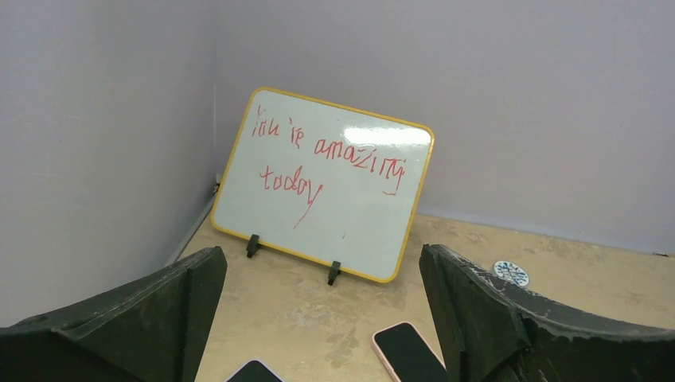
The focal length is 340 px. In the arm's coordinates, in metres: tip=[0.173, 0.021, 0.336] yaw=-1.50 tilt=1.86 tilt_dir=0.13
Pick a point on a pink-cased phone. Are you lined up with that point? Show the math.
Pink-cased phone: at (407, 351)
Going straight down, the gripper lands: below the picture
Offset right in the picture ~ 0.158 m
Offset up in the picture ~ 0.185 m
Picture right, in the arm's axes = (cos(yaw), sin(yaw)) = (cos(-1.50), sin(-1.50)) = (0.071, -0.997)
Picture up, in the arm's axes = (-sin(yaw), cos(yaw)) = (0.997, 0.071)
Move = offset right * picture right + offset up * picture up = 0.158 * (0.071, -0.997) + 0.185 * (0.997, 0.071) = (0.196, -0.144) m
New position = tip + move = (0.173, 0.021) + (0.196, -0.144) = (0.369, -0.123) m
Distance to move = sqrt(0.196**2 + (-0.144)**2) = 0.243 m
Lined up (within 0.02 m)? 0.243 >= 0.02, so no
